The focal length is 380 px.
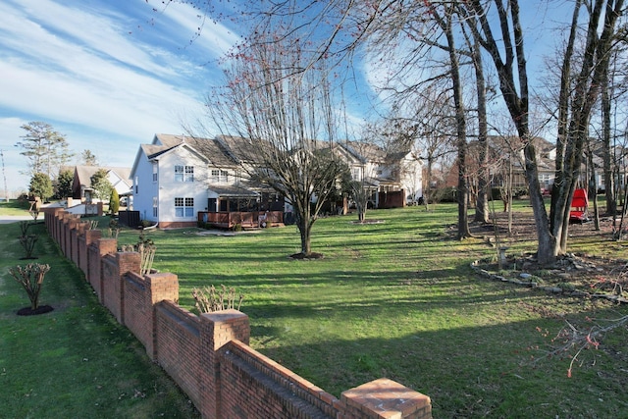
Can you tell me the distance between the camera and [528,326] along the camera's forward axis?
264 inches

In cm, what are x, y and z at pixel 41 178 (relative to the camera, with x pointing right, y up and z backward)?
(-3527, 407, -4903)

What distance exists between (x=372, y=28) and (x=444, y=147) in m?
11.0

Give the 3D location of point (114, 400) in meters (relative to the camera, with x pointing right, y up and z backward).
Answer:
(-2.81, -2.69, -5.33)

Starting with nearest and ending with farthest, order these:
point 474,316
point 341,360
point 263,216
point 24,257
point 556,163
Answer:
1. point 341,360
2. point 474,316
3. point 556,163
4. point 24,257
5. point 263,216

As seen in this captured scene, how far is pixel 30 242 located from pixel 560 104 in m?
21.3

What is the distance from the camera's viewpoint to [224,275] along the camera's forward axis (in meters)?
11.5

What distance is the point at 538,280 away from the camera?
29.4 ft

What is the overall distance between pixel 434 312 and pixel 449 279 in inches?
103

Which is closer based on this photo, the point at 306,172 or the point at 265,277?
the point at 265,277

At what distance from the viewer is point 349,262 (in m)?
12.9

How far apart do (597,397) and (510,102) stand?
783cm

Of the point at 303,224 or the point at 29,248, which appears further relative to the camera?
the point at 29,248

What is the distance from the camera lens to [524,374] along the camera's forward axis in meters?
5.09

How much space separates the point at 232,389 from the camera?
4.12 m

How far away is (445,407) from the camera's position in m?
4.40

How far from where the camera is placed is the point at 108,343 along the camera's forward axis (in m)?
7.28

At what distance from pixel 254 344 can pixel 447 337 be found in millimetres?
3276

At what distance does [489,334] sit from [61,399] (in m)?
6.70

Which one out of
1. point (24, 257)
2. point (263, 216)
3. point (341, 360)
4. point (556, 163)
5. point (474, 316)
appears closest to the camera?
point (341, 360)

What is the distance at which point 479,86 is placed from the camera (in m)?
13.3

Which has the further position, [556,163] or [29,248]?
[29,248]

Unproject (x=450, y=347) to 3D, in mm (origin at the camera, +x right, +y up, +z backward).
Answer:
(2176, -2200, -6020)
